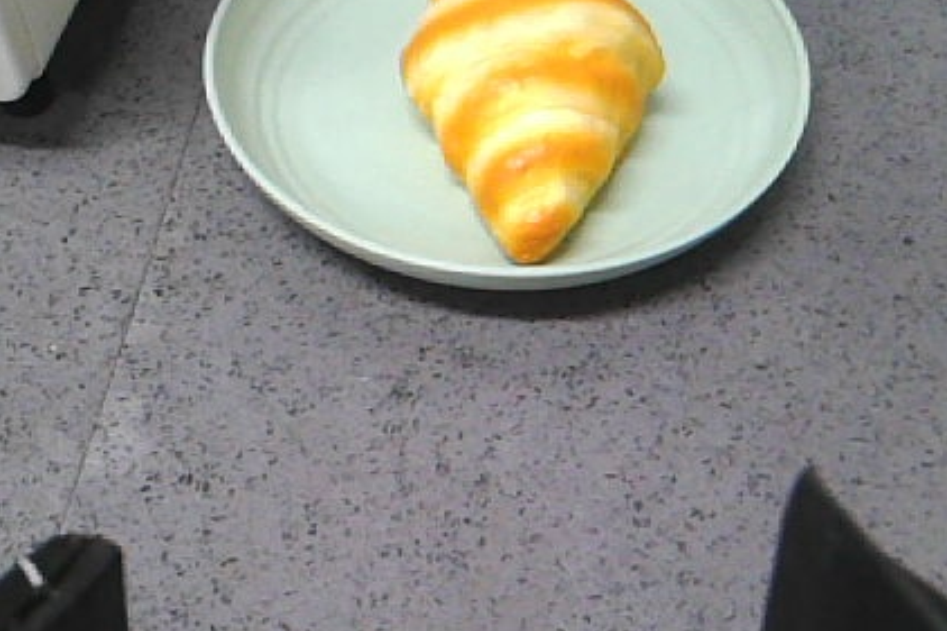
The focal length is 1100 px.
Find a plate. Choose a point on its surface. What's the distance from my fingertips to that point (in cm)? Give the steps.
Where the fingertips would meet: pixel (447, 607), depth ~ 11.7 cm
Plate: pixel (315, 115), depth ~ 37.8 cm
Forward = object depth - fingertip depth = 37.8 - 11.7 = 26.1 cm
Right of the fingertips ~ -3.9 cm
Down from the fingertips ~ -9.6 cm
Straight-line distance = sqrt(forward**2 + right**2 + down**2) = sqrt(26.1**2 + (-3.9)**2 + (-9.6)**2) = 28.1 cm
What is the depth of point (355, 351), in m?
0.323
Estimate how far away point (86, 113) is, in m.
0.385
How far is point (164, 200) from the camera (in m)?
0.360
